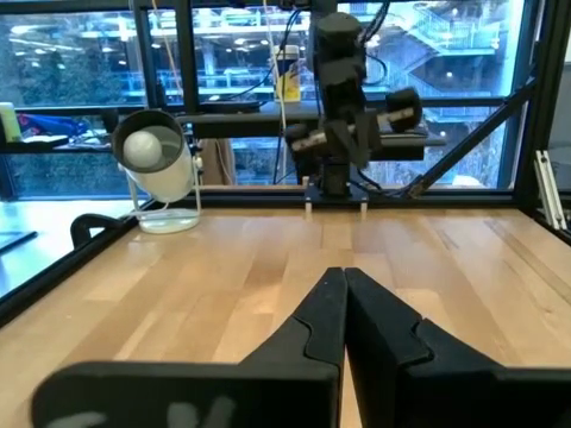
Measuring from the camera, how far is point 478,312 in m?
0.406

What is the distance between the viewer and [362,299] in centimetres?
8.7

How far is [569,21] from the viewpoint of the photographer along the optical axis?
609 mm

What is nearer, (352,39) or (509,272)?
(509,272)

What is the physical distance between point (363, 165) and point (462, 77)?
8.124ft

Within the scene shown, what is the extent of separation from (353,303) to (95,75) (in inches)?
139.43

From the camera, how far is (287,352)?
6.1 cm

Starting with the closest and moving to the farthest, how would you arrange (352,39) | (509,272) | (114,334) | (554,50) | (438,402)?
1. (438,402)
2. (114,334)
3. (509,272)
4. (352,39)
5. (554,50)

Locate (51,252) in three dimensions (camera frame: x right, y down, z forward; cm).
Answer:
(-170.0, 28.2, 286.5)

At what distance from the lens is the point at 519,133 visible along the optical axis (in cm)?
69.7

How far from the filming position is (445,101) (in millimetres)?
2399

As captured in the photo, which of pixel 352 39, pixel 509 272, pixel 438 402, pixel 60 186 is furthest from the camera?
pixel 60 186

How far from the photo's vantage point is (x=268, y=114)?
1.133 metres

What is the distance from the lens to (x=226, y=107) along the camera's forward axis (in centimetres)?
119.5

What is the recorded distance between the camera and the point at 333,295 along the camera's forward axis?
0.279 feet

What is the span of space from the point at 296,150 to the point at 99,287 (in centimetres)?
31.0

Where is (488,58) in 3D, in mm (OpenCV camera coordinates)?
(1347, -1031, 2487)

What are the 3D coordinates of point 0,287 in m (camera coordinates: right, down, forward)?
(-1.739, 0.448, 2.409)

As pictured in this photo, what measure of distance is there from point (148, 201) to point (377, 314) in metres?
0.741

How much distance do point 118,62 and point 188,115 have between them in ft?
7.625

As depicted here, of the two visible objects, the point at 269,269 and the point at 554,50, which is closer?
the point at 269,269

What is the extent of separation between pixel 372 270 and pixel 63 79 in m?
3.405

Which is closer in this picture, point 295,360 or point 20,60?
point 295,360
